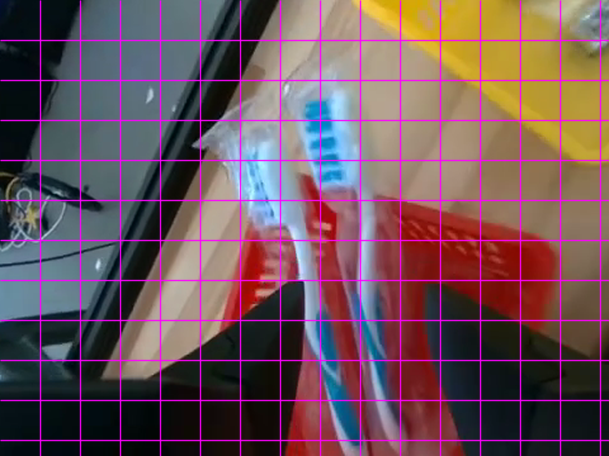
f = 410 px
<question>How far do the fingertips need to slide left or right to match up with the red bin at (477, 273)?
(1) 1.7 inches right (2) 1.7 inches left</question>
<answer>(1) 1.7 inches right</answer>
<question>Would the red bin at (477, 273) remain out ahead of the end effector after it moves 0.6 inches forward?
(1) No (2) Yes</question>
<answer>(2) Yes</answer>
